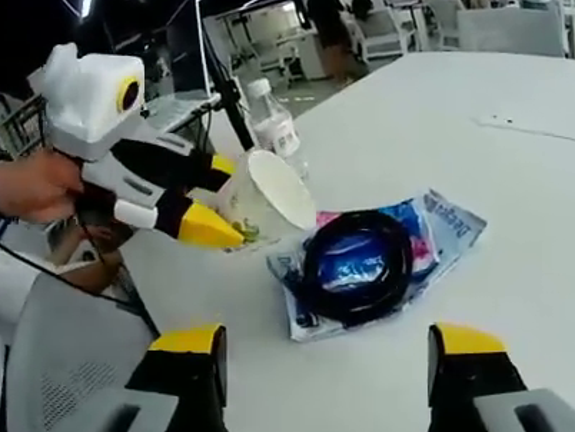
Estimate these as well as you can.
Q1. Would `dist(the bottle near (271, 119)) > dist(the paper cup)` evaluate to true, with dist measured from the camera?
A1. Yes.

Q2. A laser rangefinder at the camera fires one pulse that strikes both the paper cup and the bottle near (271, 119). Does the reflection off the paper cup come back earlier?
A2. Yes.

